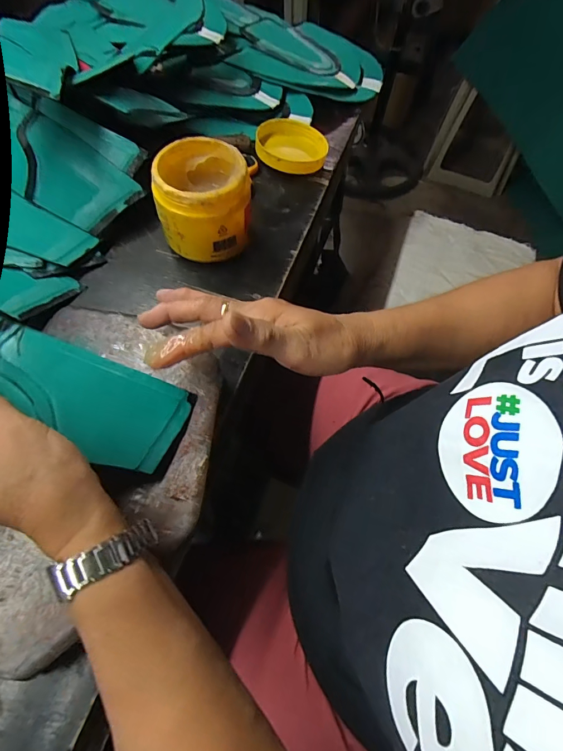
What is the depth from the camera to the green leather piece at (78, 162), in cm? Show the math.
Edges: (31, 118), (115, 218)
Physical size across the line of sight: about 13.8 cm
Size in the image = sqrt((115 - 31)^2 + (218 - 118)^2) = 131 px
Focal length: about 390 px
Depth = focal length * physical size / size in the image = 390 * 13.8 / 131 = 41.1 cm
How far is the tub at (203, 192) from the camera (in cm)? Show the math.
Edges: (203, 137), (203, 263)
Physical size across the line of sight: about 12.9 cm
Size in the image = 263 - 137 = 126 px
Depth = focal length * physical size / size in the image = 390 * 12.9 / 126 = 39.9 cm
